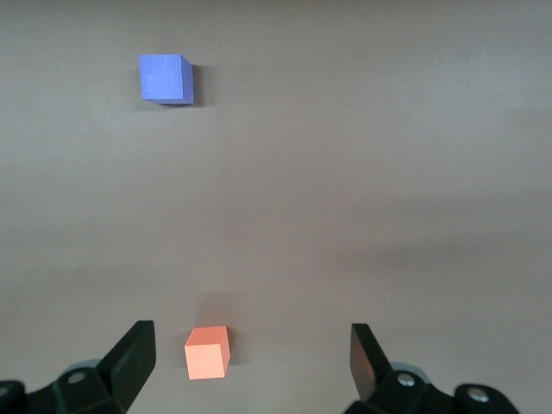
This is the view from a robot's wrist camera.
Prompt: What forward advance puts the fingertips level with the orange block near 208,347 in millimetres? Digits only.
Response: 368

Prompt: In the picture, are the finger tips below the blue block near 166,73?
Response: yes

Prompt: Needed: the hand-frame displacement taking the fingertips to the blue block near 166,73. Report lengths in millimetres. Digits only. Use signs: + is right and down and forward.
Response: (-144, -213, +333)

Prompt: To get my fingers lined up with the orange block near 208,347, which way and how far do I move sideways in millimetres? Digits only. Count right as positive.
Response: -102

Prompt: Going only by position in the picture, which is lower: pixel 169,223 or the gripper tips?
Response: the gripper tips

